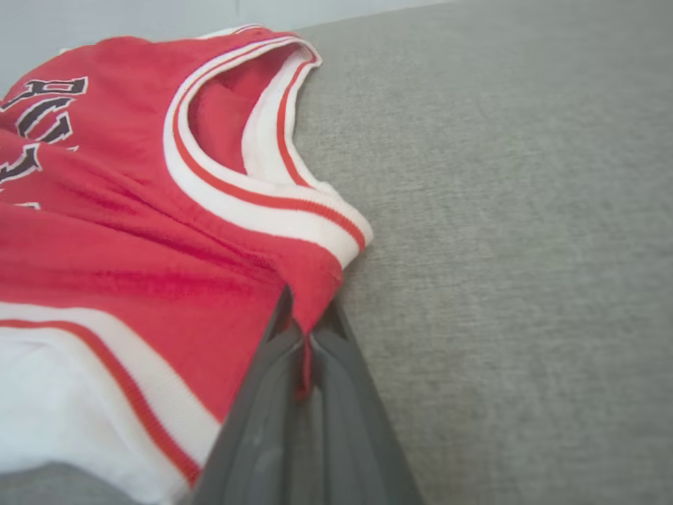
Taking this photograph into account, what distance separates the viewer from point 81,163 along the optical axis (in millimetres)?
148

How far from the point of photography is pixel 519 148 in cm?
13.3

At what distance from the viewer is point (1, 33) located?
44.4cm

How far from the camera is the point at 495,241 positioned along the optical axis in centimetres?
10.9

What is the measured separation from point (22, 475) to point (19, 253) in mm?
80

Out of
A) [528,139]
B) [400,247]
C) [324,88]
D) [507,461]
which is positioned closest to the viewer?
[507,461]

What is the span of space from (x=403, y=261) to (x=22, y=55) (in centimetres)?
64.7

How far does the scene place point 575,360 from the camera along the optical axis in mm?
84

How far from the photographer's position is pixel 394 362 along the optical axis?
0.292ft

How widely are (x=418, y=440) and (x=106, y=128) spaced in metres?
0.19

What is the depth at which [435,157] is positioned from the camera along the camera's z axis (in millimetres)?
136

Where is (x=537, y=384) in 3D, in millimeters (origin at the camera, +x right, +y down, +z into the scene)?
(49, 32, 82)

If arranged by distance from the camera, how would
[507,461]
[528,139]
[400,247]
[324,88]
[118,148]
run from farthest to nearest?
1. [324,88]
2. [118,148]
3. [528,139]
4. [400,247]
5. [507,461]

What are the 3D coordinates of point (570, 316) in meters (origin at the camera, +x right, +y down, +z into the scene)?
(0.062, 0.017, 0.091)

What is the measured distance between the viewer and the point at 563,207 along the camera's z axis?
0.373 ft

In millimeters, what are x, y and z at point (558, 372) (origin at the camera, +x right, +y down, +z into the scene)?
(54, 29, 83)

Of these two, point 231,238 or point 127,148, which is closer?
point 231,238

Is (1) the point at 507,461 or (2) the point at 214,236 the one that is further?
(2) the point at 214,236

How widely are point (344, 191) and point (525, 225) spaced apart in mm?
61

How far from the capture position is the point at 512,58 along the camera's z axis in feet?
0.59

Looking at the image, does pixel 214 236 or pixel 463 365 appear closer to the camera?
pixel 463 365
